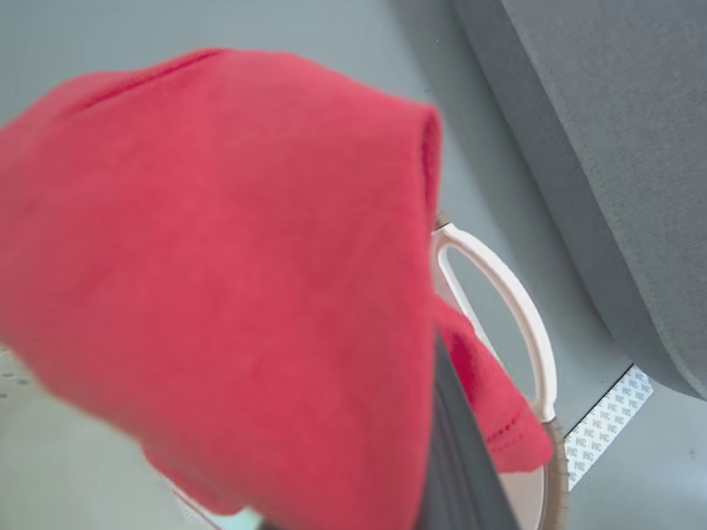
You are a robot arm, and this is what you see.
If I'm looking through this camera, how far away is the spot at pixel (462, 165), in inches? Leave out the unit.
15.5
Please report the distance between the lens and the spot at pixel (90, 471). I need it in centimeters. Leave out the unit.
23.6
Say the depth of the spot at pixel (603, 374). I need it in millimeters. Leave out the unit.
401
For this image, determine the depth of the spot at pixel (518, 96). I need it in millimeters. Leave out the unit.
318
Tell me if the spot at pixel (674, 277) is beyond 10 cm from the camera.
Yes.
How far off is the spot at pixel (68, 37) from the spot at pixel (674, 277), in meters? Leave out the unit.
0.466
